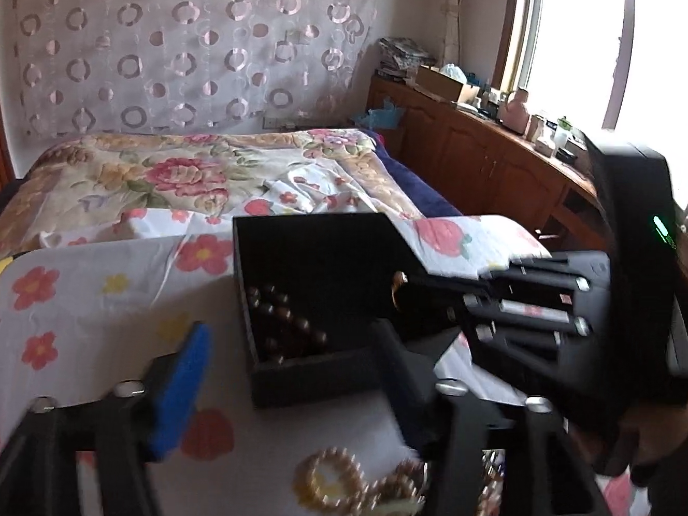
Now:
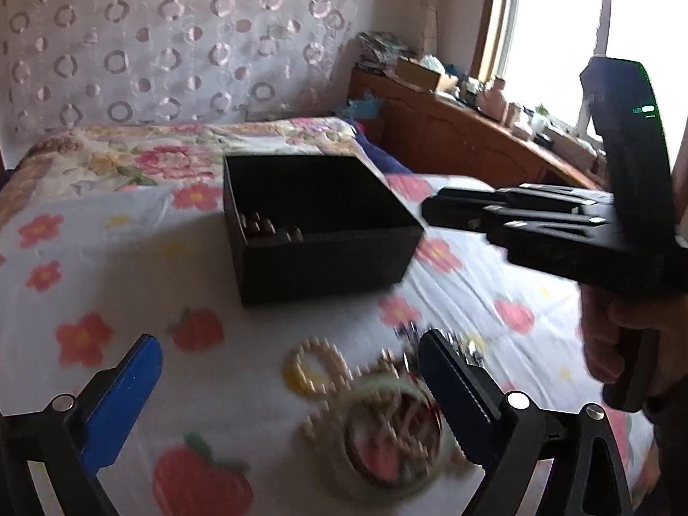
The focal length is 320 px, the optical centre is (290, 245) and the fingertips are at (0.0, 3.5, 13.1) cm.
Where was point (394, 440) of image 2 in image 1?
out of view
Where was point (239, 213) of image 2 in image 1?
[249, 296]
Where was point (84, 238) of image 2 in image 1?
[80, 304]
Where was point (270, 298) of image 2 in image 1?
[283, 404]
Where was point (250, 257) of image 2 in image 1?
[260, 378]
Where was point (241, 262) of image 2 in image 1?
[252, 372]
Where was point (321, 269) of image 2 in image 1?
[344, 376]
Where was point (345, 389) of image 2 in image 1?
[359, 502]
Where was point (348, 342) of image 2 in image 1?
[367, 444]
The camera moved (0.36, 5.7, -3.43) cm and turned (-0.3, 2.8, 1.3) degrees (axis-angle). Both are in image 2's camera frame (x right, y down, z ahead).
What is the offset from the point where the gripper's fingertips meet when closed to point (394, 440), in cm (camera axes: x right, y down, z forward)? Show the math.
Same point in image 1: out of view, so can't triangulate
Estimated depth ≈ 14.3 cm
Right of the camera ≈ 5.6 cm
Down from the camera ≈ 10.5 cm
From the fingertips = (right, down, depth) - fingertips = (5.6, 10.5, 14.3) - (0.0, 3.5, 13.1) = (5.6, 7.0, 1.2) cm
Would closing now pinch that exact spot? no
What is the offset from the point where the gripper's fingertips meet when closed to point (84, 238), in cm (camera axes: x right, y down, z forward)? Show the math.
Same point in image 1: (80, 304)
Lens distortion: too large to triangulate
Estimated depth ≈ 24.1 cm
Right of the camera ≈ -18.3 cm
Down from the camera ≈ -0.7 cm
From the fingertips = (right, down, depth) - fingertips = (-18.3, -0.7, 24.1) - (0.0, 3.5, 13.1) = (-18.3, -4.2, 11.0) cm
Would closing now pinch that exact spot? no
